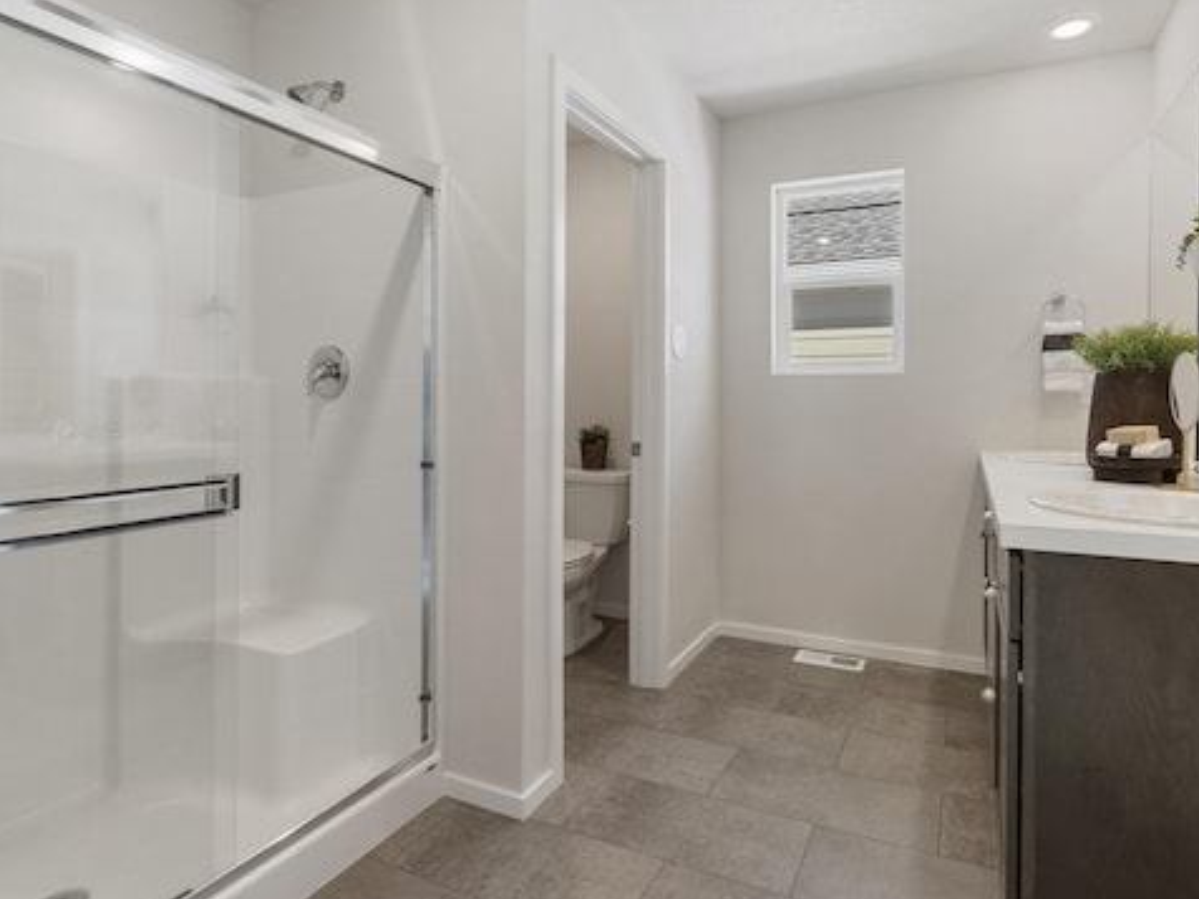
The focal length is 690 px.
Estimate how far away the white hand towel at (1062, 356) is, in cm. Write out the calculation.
Edges: (1066, 321), (1066, 393)
Actual size ≈ 28.5 cm
Apparent size = 393 − 321 = 72 px
Depth = focal length × actual size / apparent size = 690 × 28.5 / 72 = 273.1 cm
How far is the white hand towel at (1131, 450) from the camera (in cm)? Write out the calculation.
Edges: (1095, 451), (1173, 448)
Actual size ≈ 20.8 cm
Apparent size = √((1173 − 1095)² + (451 − 448)²) = 78 px
Depth = focal length × actual size / apparent size = 690 × 20.8 / 78 = 184.0 cm
